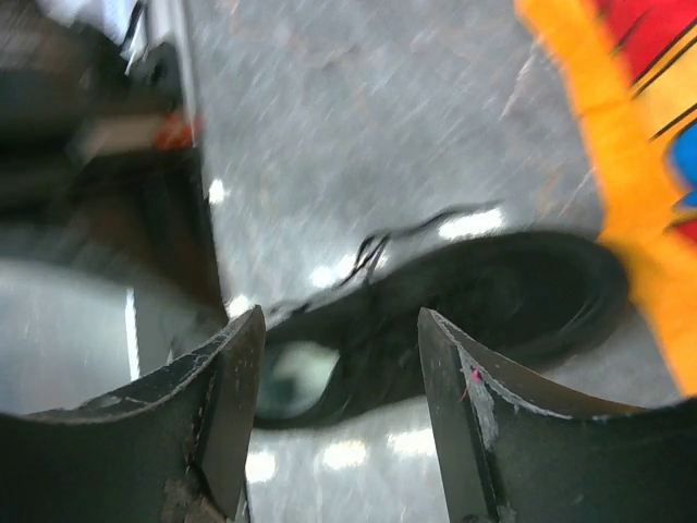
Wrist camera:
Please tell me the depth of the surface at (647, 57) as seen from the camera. about 23.4 cm
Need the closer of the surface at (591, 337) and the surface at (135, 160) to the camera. the surface at (135, 160)
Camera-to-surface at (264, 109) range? about 43.4 cm
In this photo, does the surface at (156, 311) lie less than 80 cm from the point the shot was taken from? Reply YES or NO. YES
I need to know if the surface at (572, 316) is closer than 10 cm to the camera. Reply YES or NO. NO
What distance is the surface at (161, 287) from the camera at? about 18.1 cm
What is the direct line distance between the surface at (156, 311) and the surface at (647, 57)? about 46.1 cm
